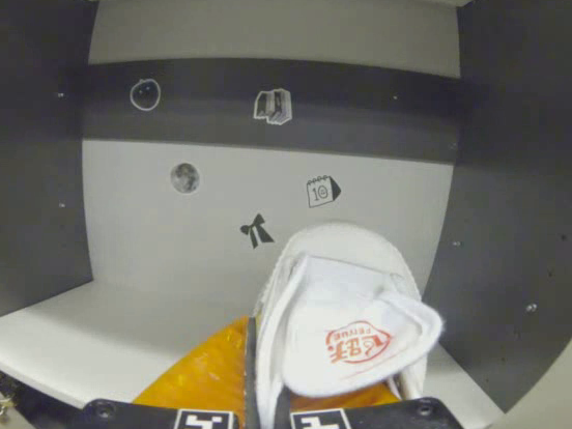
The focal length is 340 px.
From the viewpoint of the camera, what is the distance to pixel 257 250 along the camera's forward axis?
419 millimetres

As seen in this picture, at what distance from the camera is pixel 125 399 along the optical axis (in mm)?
201

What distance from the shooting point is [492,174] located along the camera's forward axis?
0.286 m

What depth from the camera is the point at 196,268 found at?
430mm

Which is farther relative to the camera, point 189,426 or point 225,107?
point 225,107

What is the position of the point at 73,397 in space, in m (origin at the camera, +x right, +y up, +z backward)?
(-0.160, -0.169, -0.182)

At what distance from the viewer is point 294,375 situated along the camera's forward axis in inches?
4.08

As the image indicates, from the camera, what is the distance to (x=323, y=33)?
1.120 feet

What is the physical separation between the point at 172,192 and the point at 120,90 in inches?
6.70

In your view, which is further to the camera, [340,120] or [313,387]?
[340,120]

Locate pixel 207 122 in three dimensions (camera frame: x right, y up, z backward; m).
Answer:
(-0.093, 0.124, -0.376)

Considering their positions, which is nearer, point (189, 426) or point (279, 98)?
point (189, 426)

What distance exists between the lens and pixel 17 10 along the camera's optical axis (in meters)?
0.194

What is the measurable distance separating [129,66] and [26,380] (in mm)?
424

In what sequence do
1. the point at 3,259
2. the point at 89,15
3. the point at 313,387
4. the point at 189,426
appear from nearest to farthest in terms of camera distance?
the point at 189,426 → the point at 313,387 → the point at 3,259 → the point at 89,15

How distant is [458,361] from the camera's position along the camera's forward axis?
295 millimetres

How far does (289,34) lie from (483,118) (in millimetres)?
249

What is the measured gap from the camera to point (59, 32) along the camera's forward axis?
0.278 metres

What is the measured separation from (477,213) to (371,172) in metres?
0.138

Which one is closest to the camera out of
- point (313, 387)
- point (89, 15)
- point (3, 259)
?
point (313, 387)

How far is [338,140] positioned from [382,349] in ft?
1.003

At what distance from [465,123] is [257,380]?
0.377m

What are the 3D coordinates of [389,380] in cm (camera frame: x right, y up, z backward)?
(3.8, -6.8, -10.2)
